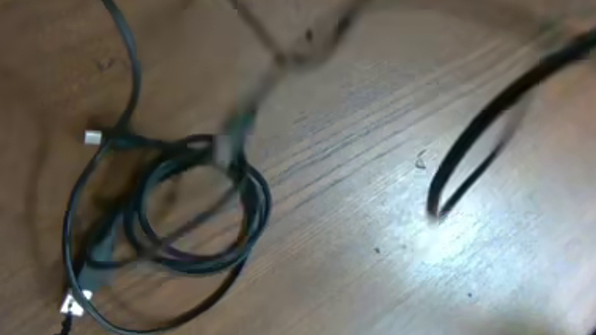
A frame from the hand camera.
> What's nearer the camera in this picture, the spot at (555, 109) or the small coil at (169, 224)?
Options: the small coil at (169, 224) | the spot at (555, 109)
the small coil at (169, 224)
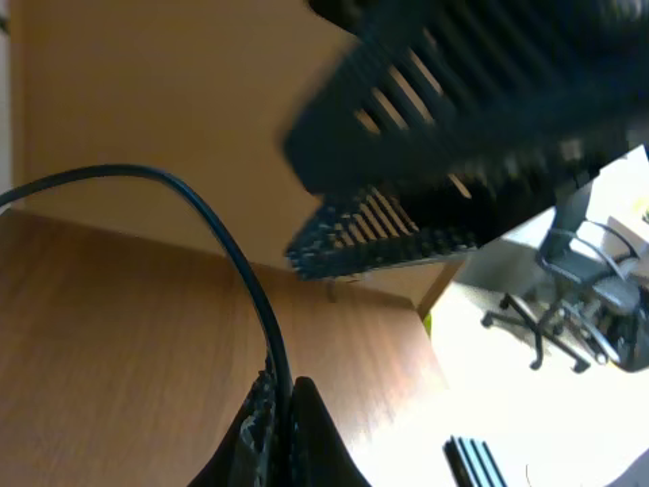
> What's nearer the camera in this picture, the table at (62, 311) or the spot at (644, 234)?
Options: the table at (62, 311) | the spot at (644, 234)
the table at (62, 311)
